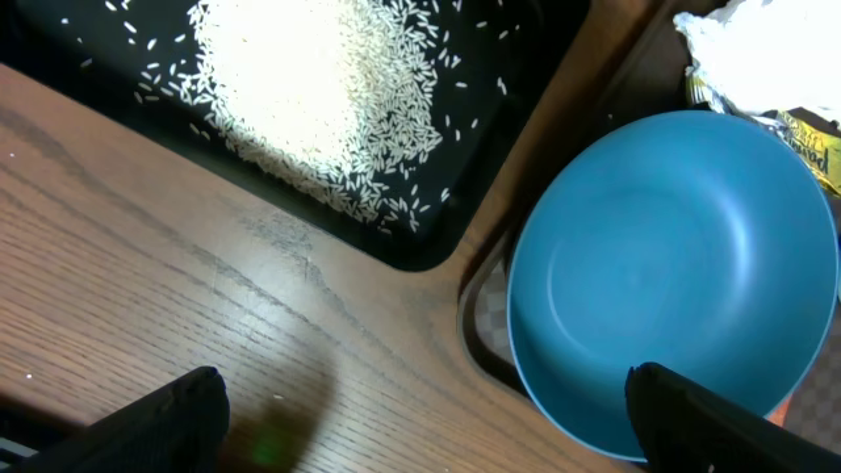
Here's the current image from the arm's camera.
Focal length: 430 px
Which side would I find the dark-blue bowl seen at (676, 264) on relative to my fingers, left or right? Right, I think.
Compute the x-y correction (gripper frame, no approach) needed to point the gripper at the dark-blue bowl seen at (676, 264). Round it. The gripper should go 7 inches to the right and 3 inches down.
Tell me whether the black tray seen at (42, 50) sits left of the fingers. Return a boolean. true
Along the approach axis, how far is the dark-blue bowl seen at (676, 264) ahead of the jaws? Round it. 7 inches.
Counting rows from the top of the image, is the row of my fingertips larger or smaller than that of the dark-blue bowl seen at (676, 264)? The row number is larger for the fingertips.
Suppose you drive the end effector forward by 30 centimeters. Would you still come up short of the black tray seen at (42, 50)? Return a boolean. false
